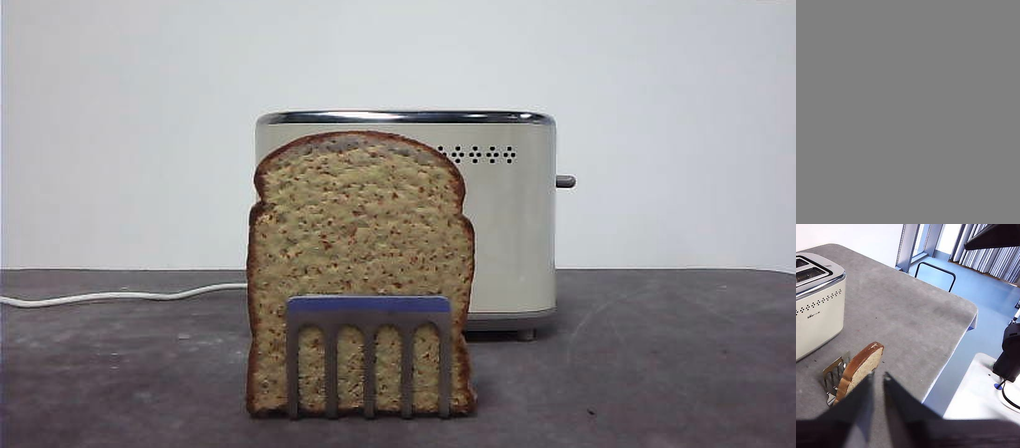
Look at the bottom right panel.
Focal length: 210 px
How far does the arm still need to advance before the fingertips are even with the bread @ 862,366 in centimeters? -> 18.1 cm.
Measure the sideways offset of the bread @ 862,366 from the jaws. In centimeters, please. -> Left 2.6 cm.
